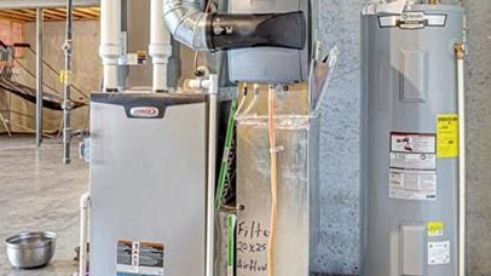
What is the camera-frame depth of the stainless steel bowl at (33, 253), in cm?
317.0
